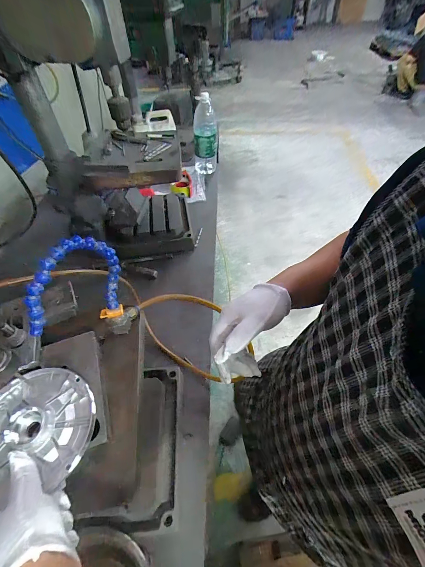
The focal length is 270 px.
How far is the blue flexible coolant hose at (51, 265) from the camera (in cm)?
32.7
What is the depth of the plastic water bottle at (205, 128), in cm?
122.3
